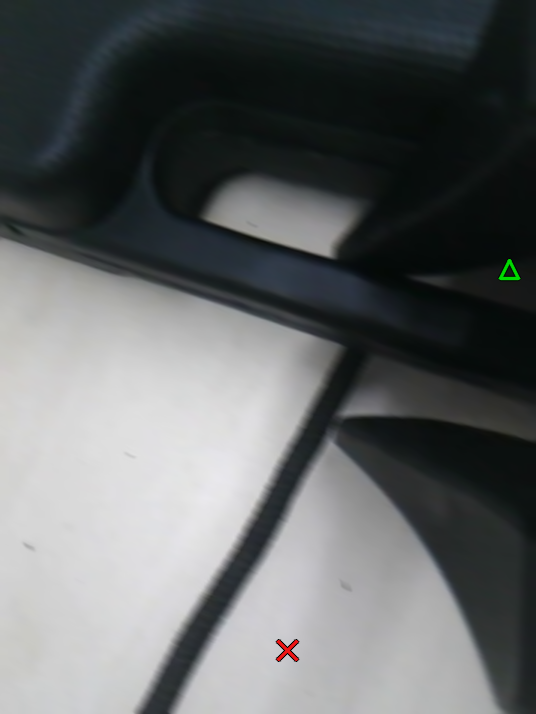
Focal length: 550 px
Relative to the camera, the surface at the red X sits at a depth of 138 mm.
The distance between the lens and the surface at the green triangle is 142 mm.
